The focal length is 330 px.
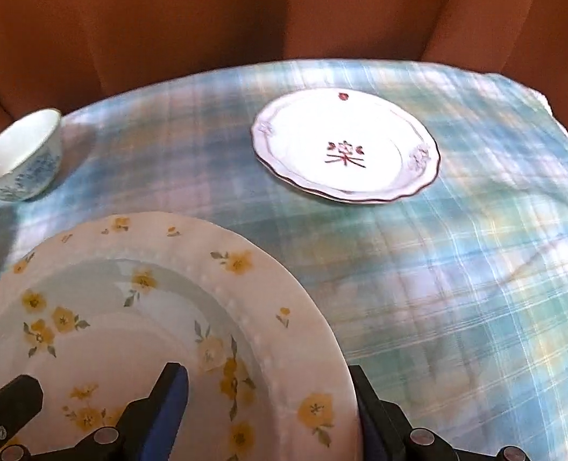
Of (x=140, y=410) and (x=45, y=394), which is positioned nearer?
(x=140, y=410)

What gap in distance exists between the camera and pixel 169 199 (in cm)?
28.6

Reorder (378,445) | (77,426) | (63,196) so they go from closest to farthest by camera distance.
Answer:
1. (378,445)
2. (77,426)
3. (63,196)

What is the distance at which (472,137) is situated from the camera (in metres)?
0.35

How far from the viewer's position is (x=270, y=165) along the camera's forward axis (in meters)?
0.26

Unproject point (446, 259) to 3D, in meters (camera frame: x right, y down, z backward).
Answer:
(0.133, 0.019, -0.248)

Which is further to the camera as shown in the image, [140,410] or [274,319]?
[274,319]

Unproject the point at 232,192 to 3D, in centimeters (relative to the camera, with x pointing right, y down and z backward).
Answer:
(-4.5, -3.4, -28.9)

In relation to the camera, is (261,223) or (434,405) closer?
(434,405)

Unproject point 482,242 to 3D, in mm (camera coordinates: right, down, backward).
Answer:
(178, 4, -259)

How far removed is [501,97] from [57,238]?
610 millimetres

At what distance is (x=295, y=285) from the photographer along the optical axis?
0.11 m

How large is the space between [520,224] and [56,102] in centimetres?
60.3

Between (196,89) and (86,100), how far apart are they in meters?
0.17

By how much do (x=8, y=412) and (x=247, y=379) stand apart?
9.4 centimetres

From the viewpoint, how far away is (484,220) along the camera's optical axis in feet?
0.90

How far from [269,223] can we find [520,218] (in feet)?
0.83

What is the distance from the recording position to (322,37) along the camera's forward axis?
40.6 cm

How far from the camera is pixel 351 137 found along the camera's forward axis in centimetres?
32.5

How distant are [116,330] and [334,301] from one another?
0.482ft

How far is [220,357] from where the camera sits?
111 millimetres

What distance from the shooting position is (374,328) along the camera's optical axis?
0.21 metres

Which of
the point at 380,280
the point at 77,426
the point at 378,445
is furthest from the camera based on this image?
the point at 380,280
